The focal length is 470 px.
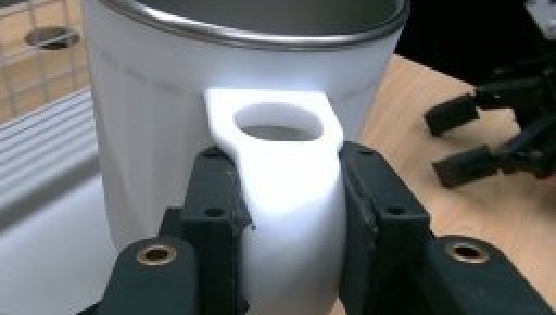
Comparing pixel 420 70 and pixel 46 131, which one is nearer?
pixel 46 131

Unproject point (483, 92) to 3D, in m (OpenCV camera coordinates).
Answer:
(0.162, -0.051, 0.387)

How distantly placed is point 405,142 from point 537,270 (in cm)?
14.2

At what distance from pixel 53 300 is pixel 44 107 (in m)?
0.164

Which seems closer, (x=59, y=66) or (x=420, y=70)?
(x=59, y=66)

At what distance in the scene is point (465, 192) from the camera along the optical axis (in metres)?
0.361

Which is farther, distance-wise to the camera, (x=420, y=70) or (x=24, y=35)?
(x=420, y=70)

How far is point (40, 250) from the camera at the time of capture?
0.789ft

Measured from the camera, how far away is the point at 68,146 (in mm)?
302

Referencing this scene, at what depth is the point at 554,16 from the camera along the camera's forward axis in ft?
1.032

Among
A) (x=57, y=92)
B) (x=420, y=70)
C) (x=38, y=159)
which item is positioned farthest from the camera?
(x=420, y=70)

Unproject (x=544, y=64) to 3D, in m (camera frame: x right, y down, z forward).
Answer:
(0.195, -0.068, 0.363)

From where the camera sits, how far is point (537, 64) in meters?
0.369

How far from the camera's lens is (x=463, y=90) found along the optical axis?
1.620 ft

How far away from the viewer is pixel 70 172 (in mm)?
284

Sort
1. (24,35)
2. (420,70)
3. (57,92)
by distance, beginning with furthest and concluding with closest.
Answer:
(420,70)
(24,35)
(57,92)

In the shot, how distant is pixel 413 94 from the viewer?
0.471 meters

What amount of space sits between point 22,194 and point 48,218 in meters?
0.024

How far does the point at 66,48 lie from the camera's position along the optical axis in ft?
1.422

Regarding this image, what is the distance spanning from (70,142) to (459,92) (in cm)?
37.1

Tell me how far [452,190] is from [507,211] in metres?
0.041

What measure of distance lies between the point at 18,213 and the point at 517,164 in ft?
1.030

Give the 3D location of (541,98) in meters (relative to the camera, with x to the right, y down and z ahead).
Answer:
(0.190, -0.042, 0.354)
